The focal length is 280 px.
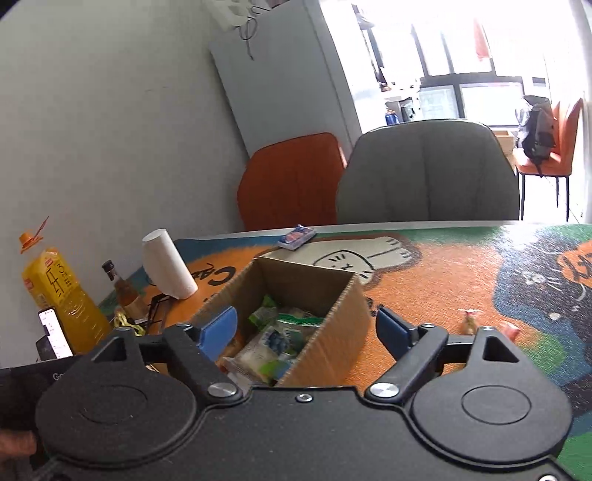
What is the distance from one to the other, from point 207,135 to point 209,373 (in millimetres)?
1136

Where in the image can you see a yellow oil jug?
(62,300)

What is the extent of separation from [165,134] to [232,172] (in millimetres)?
356

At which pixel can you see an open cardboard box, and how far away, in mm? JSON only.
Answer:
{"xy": [325, 333], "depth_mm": 233}

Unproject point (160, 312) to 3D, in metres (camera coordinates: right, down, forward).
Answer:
(-0.301, 0.142, 0.510)

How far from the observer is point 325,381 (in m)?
0.235

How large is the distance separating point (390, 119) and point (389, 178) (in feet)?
3.093

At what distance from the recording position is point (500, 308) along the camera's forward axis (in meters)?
0.284

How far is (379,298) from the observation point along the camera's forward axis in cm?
38.3

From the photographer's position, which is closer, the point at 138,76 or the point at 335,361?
the point at 335,361

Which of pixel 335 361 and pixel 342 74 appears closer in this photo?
pixel 335 361

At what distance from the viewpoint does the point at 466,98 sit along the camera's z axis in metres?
2.351

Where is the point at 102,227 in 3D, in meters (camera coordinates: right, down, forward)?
(-0.633, -0.054, 0.696)

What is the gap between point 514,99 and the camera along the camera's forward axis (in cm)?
204.6

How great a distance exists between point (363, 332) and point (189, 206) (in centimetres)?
88.7

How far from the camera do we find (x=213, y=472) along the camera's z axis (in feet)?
0.106

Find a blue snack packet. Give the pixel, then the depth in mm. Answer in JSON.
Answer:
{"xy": [296, 237], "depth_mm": 594}

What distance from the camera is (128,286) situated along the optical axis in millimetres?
487

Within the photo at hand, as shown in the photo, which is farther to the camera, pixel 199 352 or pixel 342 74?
pixel 342 74

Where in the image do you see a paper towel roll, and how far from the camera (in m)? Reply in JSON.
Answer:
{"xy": [168, 268], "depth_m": 0.499}

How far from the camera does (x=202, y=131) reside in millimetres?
1003
